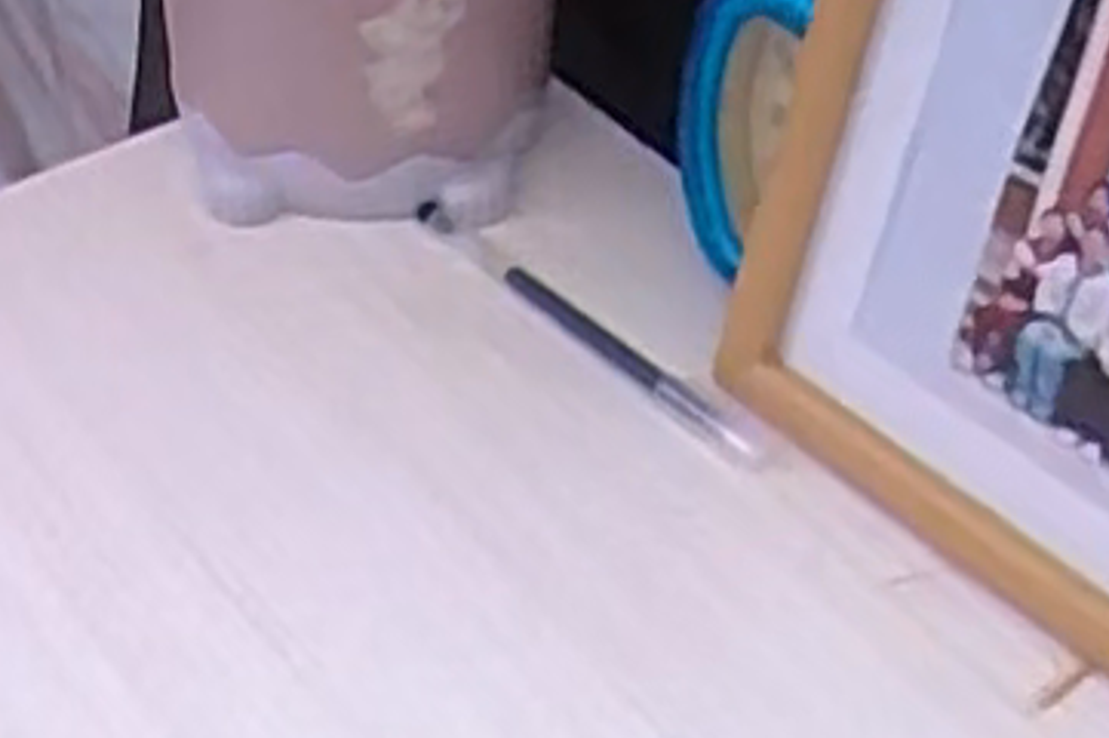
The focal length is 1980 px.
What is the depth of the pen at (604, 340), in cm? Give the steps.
Opposite edges: (423, 202), (760, 460)
Actual size parallel to the image plane ≈ 12.6 cm
Size in pixels = √((760 - 423)² + (460 - 202)²) = 424 px
Depth = focal length · actual size / size in pixels = 1980 · 12.6 / 424 = 58.8 cm
